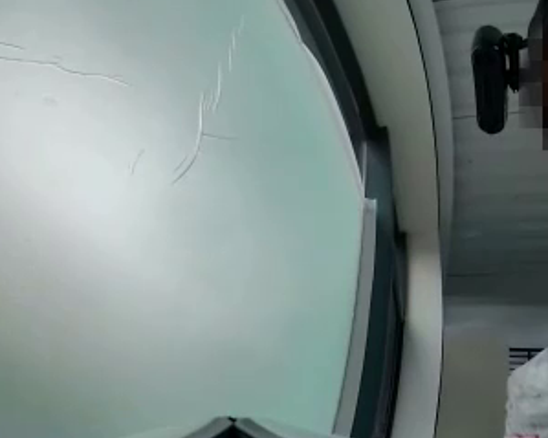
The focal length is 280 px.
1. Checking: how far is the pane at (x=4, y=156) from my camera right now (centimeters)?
It's 14.4 cm away.
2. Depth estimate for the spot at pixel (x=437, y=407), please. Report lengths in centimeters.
Somewhere near 128.2 cm.
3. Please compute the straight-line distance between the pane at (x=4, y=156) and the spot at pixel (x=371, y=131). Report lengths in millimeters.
It's about 1612 mm.
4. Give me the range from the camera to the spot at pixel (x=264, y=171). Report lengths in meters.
I'd estimate 0.471 m.
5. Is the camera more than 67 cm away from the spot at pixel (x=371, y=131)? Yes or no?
yes
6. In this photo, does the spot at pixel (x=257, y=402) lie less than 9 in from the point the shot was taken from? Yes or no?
no
